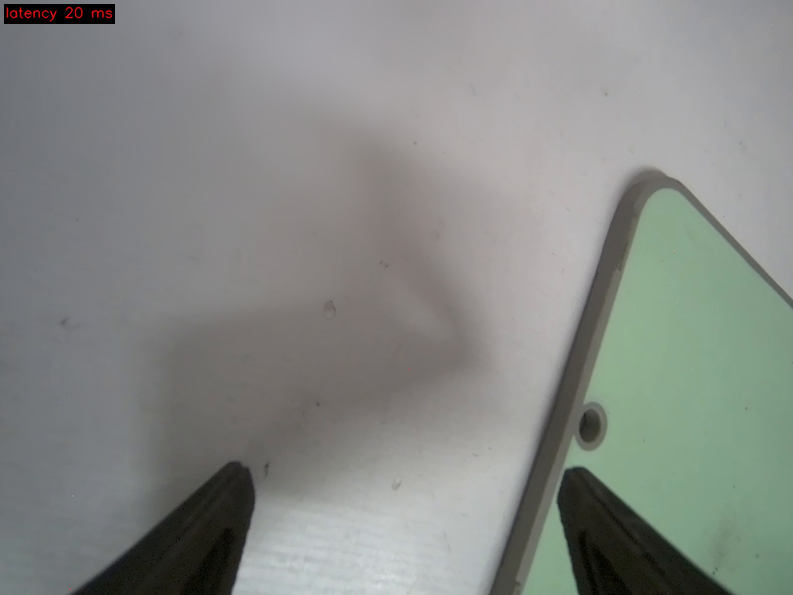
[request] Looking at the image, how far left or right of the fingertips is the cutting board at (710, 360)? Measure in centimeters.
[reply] 15.1 to the right
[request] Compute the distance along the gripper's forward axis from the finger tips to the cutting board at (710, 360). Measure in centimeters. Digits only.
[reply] 7.2
